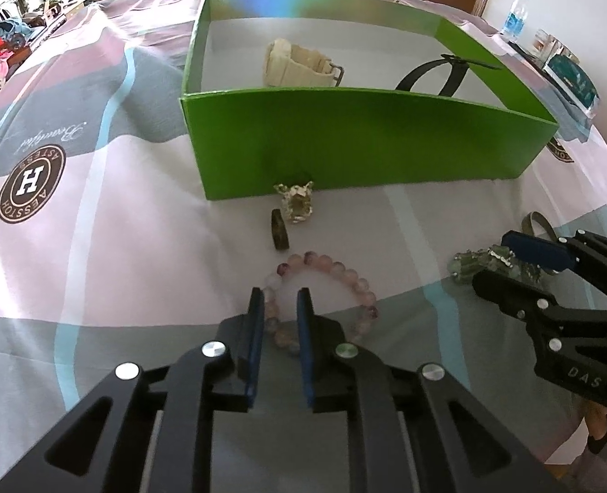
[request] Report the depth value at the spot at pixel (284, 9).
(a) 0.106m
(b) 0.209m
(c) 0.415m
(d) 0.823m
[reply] (b)
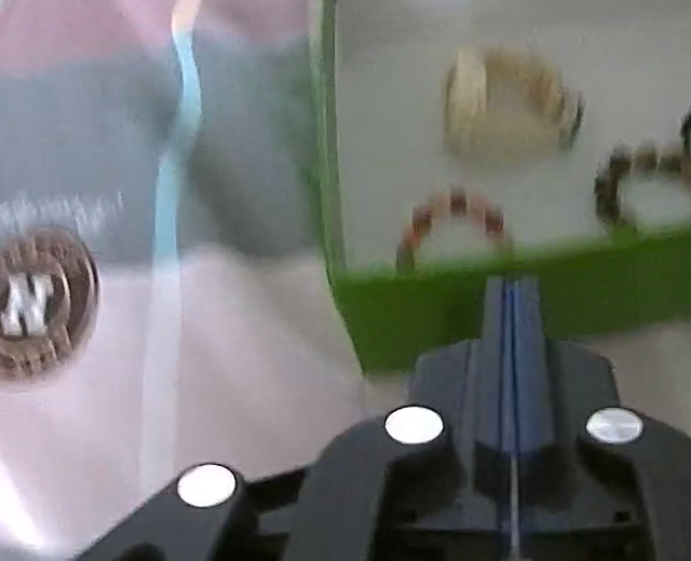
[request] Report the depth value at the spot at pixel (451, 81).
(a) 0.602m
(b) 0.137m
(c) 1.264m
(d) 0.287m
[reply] (d)
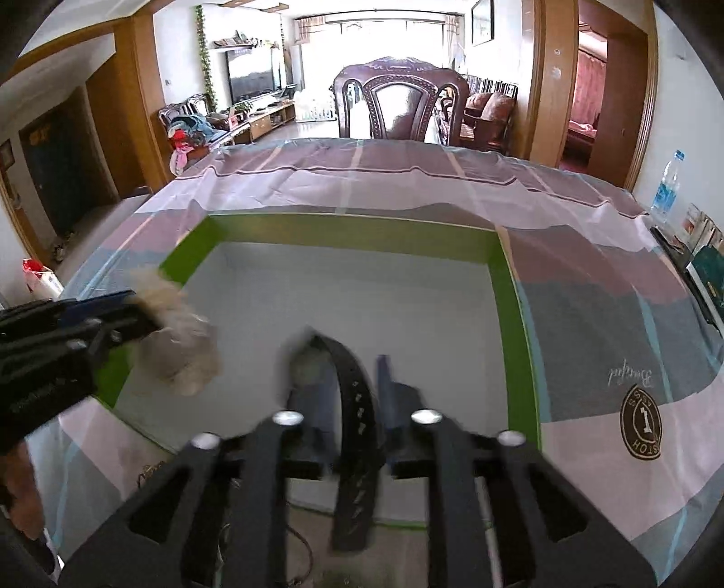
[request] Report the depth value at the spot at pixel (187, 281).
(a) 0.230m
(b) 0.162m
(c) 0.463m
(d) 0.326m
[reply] (a)
